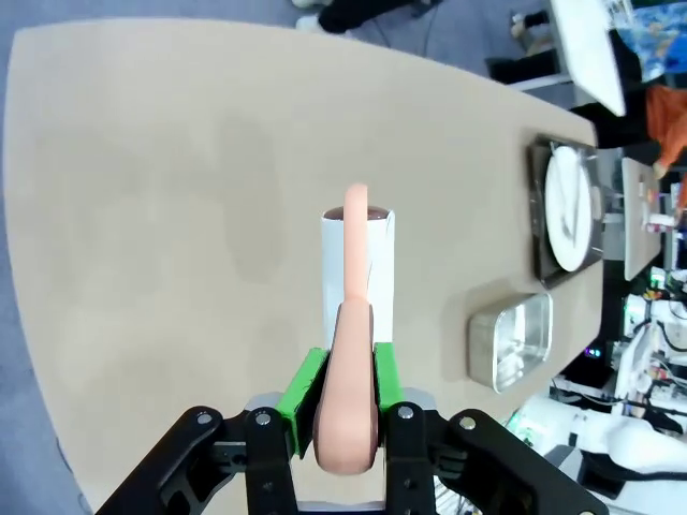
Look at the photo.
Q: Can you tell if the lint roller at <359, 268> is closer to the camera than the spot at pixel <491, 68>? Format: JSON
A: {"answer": true}
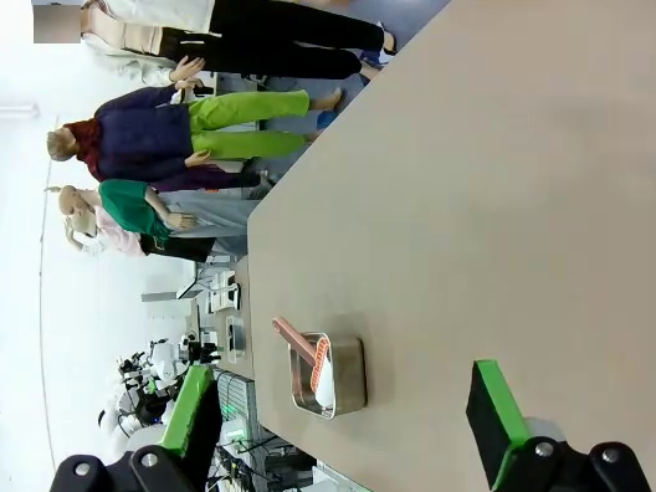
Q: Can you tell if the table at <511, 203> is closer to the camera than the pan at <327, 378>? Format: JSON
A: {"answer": true}
